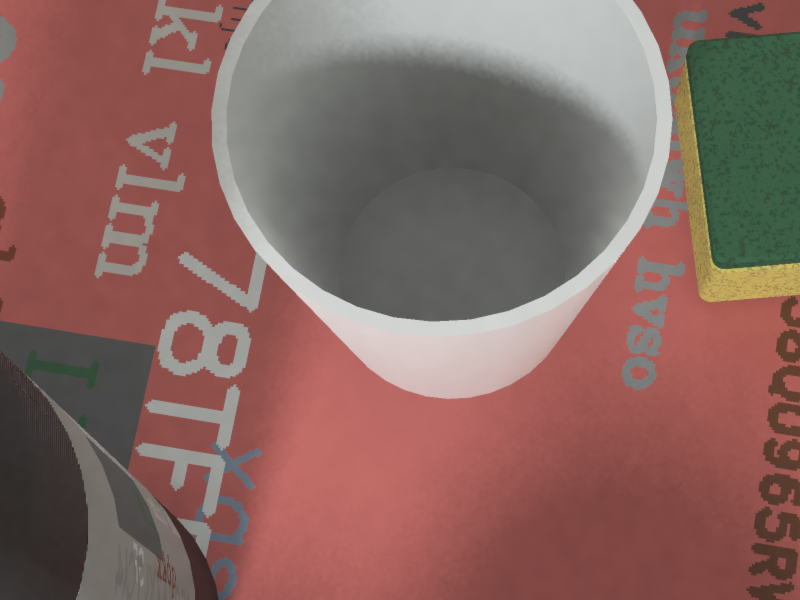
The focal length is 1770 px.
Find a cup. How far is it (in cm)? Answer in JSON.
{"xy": [442, 170], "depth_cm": 46.1}
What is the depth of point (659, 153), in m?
0.34
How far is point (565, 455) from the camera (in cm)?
44.2
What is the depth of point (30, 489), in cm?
25.6
